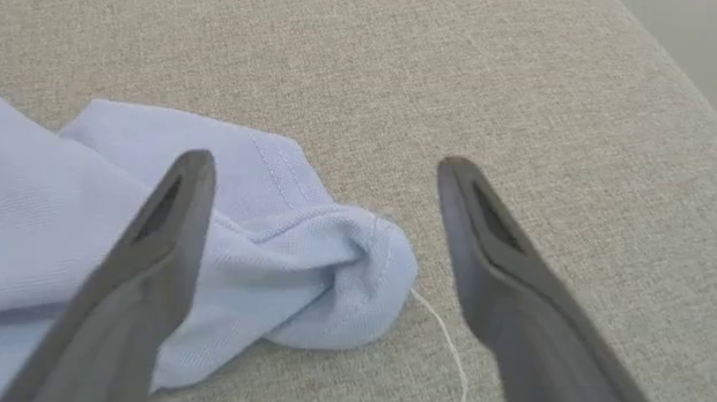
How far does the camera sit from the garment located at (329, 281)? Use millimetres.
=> The garment located at (329, 281) sits about 173 millimetres away.
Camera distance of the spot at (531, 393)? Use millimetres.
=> 77 millimetres from the camera.
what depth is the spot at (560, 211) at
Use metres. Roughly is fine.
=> Around 0.21 metres.
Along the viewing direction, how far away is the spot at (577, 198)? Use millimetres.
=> Roughly 216 millimetres from the viewpoint.
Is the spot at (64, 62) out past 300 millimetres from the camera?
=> No
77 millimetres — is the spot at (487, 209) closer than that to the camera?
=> No
